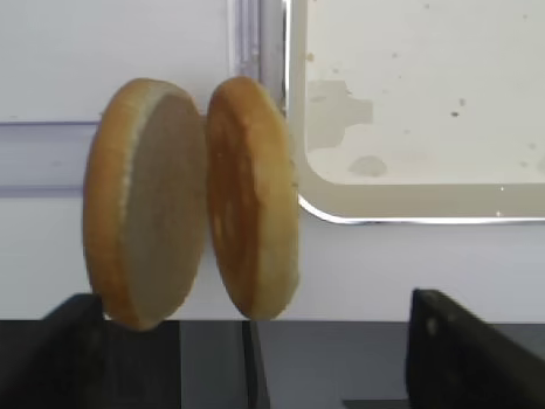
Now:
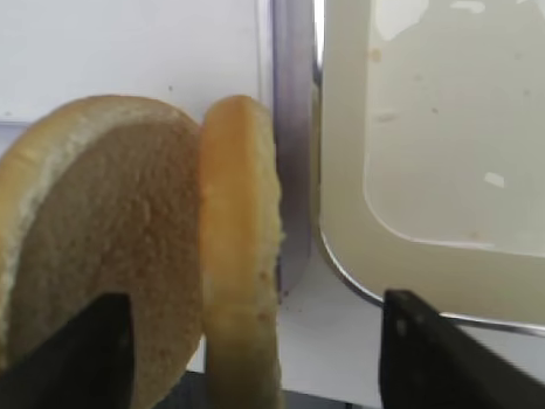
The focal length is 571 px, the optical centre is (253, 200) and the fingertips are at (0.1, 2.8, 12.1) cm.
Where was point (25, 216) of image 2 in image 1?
[135, 140]
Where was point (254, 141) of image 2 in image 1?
[265, 96]
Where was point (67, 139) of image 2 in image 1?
[146, 97]
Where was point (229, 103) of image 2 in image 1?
[238, 79]
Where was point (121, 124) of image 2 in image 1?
[168, 93]
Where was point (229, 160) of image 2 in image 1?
[257, 105]
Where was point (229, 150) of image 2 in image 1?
[254, 100]
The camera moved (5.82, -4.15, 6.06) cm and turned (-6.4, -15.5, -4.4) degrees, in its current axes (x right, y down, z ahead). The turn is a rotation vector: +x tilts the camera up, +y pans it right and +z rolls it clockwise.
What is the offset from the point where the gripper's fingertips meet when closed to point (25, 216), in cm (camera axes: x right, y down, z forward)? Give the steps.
Match in image 1: (135, 140)
Lens distortion: small
With the camera's turn undone = (135, 140) rotated by (6.4, 15.5, 4.4) degrees = (298, 73)
Disparity in x = 298 − 25 = 273 px
Pixels from centre = 298 − 253 = 45 px
Depth = (focal length × move right − pixels from centre × move ahead) ÷ disparity = (571 × 5.82 − 45 × 6.06) ÷ 273 = (3323.22 − 272.7) ÷ 273 = 3050.52 ÷ 273 = 11.2 cm
Right of the camera = (x − centre x) × depth ÷ focal length = (25 − 253) × 11.2 ÷ 571 = -4.5 cm
Down from the camera = (y − centre y) × depth ÷ focal length = (216 − 200) × 11.2 ÷ 571 = 0.3 cm
From the fingertips = (right, down, depth) − fingertips = (-4.5, 0.3, 11.2) − (0.1, 2.8, 12.1) = (-4.6, -2.5, -0.9) cm
If I closed now, would that point be between the fingertips? no
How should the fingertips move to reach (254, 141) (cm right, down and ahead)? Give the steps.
Match in image 1: (265, 96)
Lens distortion: small
With the camera's turn undone = (265, 96) rotated by (6.4, 15.5, 4.4) degrees = (438, 29)
Disparity in x = 438 − 254 = 184 px
Pixels from centre = 438 − 253 = 185 px
Depth = (focal length × move right − pixels from centre × move ahead) ÷ disparity = (571 × 5.82 − 185 × 6.06) ÷ 184 = (3323.22 − 1121.1) ÷ 184 = 2202.12 ÷ 184 = 12.0 cm
Right of the camera = (x − centre x) × depth ÷ focal length = (254 − 253) × 12.0 ÷ 571 = 0.0 cm
Down from the camera = (y − centre y) × depth ÷ focal length = (141 − 200) × 12.0 ÷ 571 = -1.2 cm
From the fingertips = (right, down, depth) − fingertips = (0.0, -1.2, 12.0) − (0.1, 2.8, 12.1) = (-0.1, -4.0, -0.1) cm
If I closed now, would that point be between the fingertips? no
